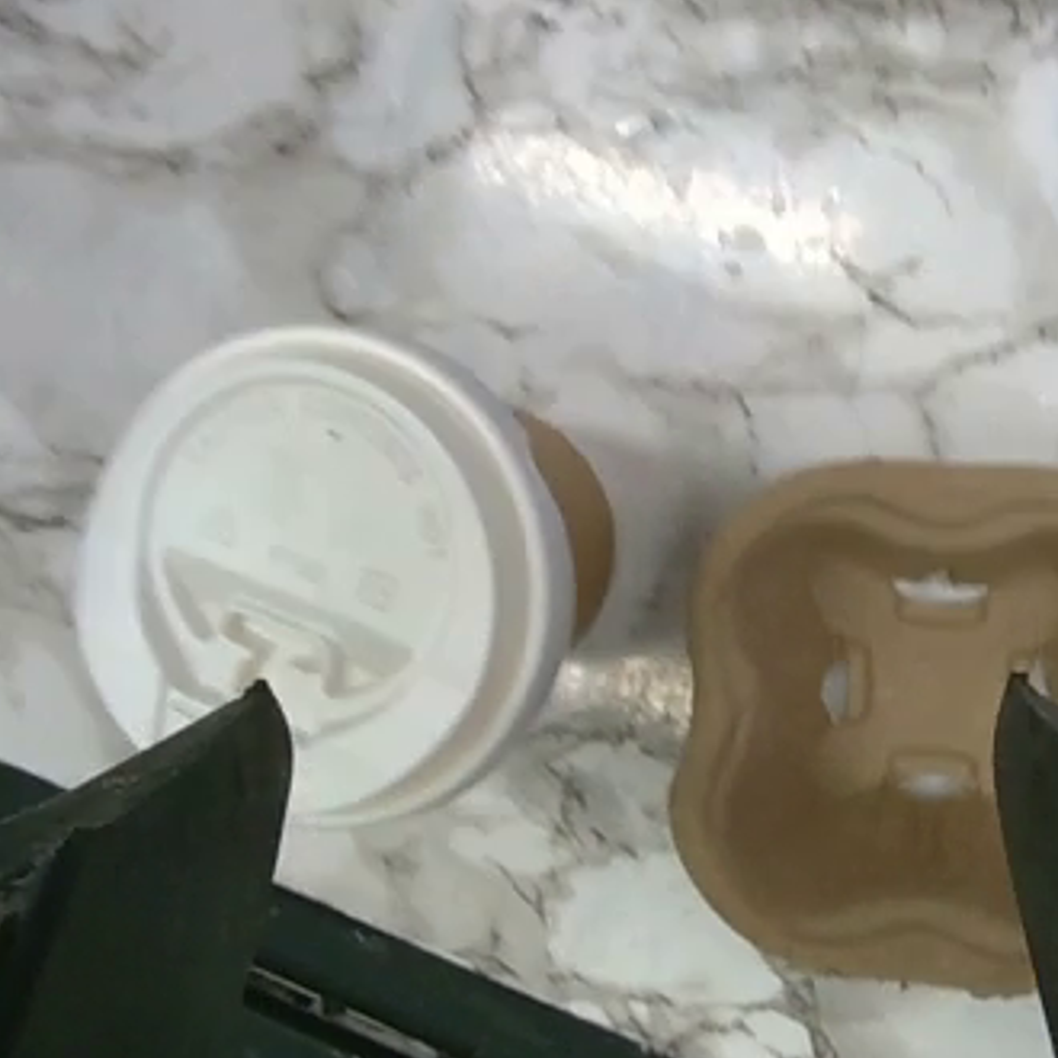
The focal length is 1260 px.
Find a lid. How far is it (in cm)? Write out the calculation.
Location: (328, 524)
Endpoints: (107, 466), (554, 676)
Size in pixels = √((554 - 107)² + (676 - 466)²) = 494 px
True size ≈ 8.7 cm
Distance from the camera = focal length · true size / size in pixels = 1260 · 8.7 / 494 = 22.2 cm
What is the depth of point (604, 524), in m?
0.280
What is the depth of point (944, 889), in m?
0.259
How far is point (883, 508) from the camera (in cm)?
24.6
